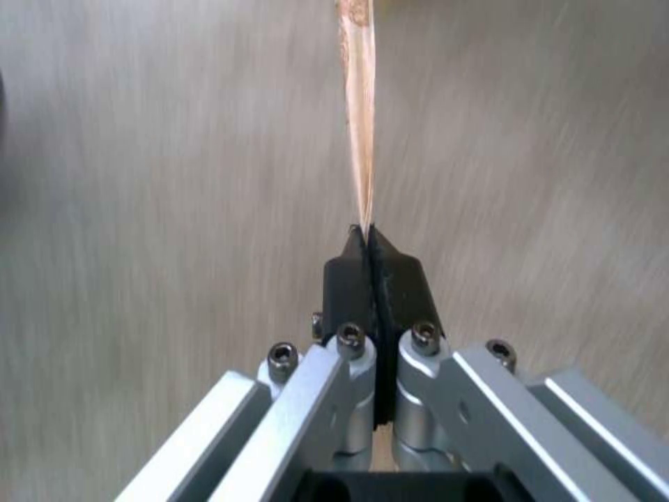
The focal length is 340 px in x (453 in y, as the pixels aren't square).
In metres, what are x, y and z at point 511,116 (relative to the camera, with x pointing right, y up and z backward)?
(0.169, 0.097, -0.326)

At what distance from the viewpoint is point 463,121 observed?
1.059 feet

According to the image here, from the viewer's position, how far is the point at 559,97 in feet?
1.09

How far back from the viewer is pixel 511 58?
348 mm

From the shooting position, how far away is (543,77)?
33.9cm

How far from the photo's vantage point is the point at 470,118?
324 millimetres

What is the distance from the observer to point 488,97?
0.33 m

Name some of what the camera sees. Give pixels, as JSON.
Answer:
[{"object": "wooden stick", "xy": [358, 118]}]

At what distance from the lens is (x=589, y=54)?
352 millimetres

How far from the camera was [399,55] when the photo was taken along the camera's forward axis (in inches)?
13.88
